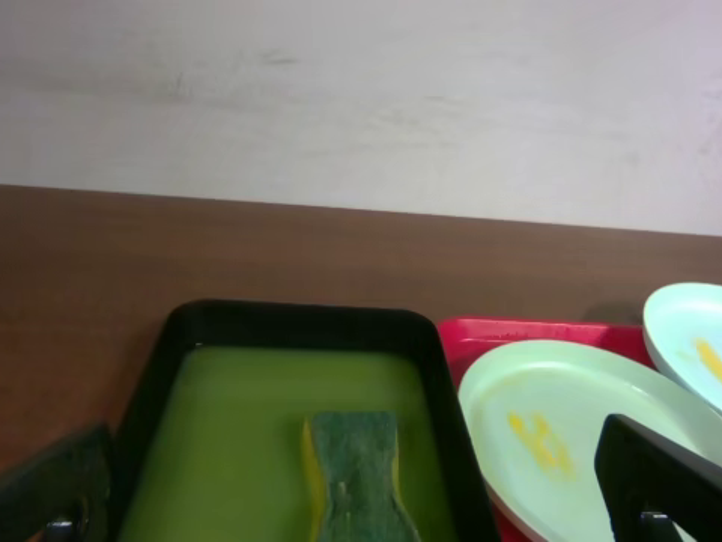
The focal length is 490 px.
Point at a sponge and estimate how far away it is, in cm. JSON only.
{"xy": [351, 456], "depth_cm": 26.4}
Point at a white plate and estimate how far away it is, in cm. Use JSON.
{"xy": [551, 383], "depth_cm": 36.7}
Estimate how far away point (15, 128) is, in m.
0.554
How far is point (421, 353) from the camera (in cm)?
36.5
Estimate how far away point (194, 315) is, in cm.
34.8
